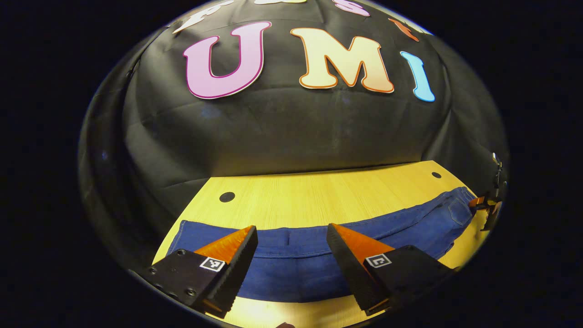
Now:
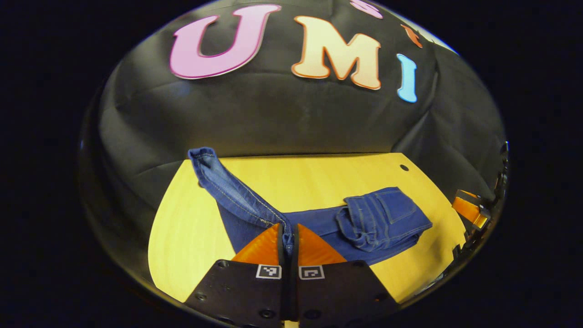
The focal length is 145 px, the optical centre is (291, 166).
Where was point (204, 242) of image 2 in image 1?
hidden
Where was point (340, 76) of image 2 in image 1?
[350, 83]
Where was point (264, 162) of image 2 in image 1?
[288, 179]
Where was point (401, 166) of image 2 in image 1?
[432, 173]
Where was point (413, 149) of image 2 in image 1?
[445, 154]
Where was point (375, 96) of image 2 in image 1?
[391, 99]
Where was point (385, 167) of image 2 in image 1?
[416, 176]
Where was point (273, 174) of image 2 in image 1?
[295, 190]
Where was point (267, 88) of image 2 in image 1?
[280, 104]
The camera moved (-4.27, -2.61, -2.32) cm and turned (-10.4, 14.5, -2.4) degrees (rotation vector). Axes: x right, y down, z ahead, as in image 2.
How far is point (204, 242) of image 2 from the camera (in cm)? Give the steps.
Same point in image 1: hidden, so can't triangulate
Estimated depth ≈ 24.0 cm
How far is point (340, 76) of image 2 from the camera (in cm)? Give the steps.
Same point in image 1: (350, 83)
Lens distortion: too large to triangulate
Estimated depth ≈ 34.1 cm
